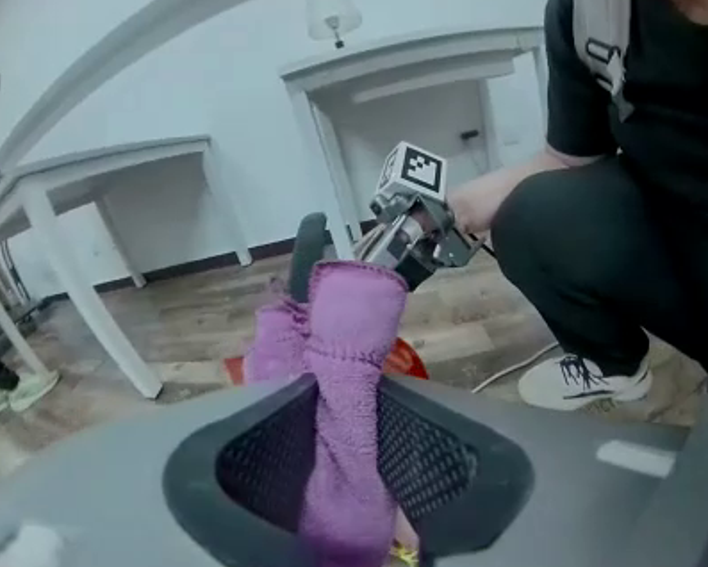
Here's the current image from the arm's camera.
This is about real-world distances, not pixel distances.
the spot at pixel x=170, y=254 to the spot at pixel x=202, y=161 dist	68.7 centimetres.
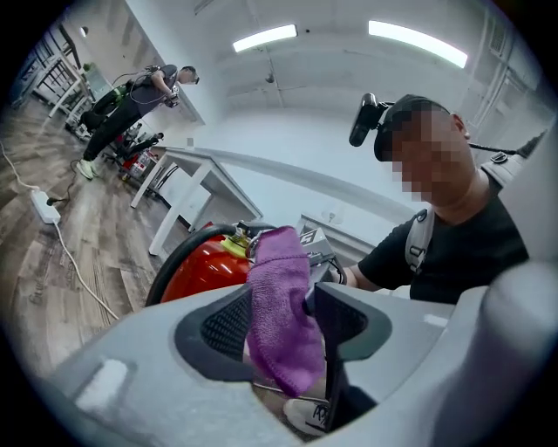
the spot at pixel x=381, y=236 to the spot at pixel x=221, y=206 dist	205.4 centimetres.
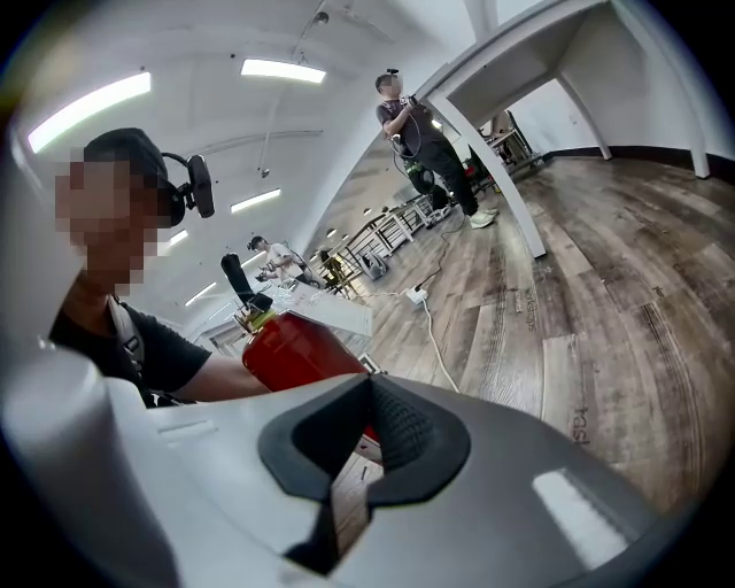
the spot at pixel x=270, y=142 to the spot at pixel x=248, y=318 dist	437.1 centimetres.
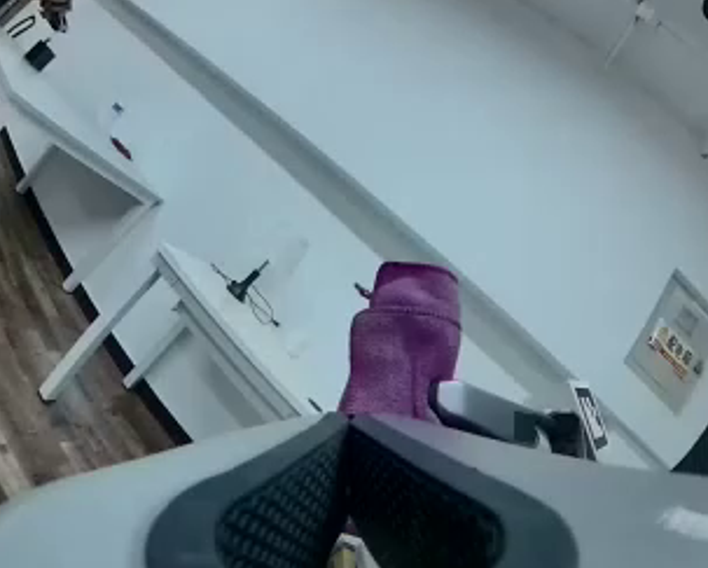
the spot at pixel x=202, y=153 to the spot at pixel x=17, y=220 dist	121.3 centimetres.
